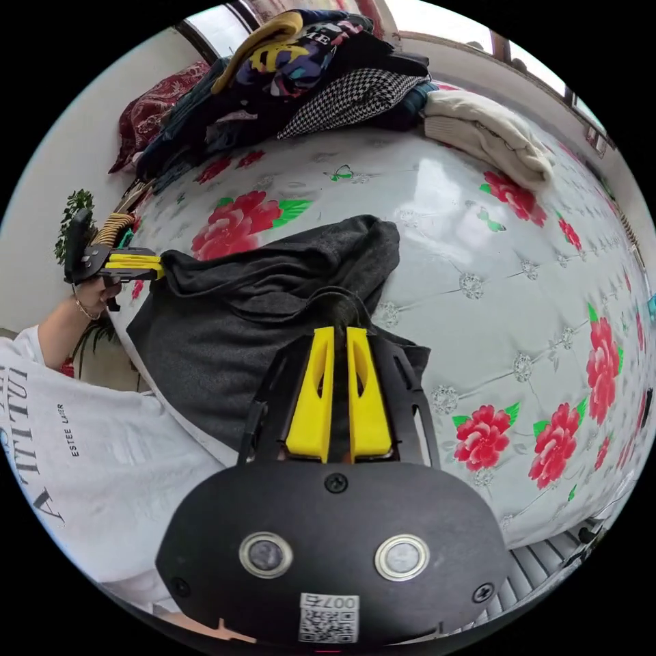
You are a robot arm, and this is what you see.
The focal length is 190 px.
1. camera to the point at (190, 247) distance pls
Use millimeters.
Close to 337 millimeters.
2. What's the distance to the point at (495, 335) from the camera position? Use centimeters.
Looks like 19.2 centimeters.
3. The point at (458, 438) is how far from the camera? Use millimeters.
Depth: 182 millimeters.
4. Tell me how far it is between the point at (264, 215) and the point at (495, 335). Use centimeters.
Close to 40.9 centimeters.
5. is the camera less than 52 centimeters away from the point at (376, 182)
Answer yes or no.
yes
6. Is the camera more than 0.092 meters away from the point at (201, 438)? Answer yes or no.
yes
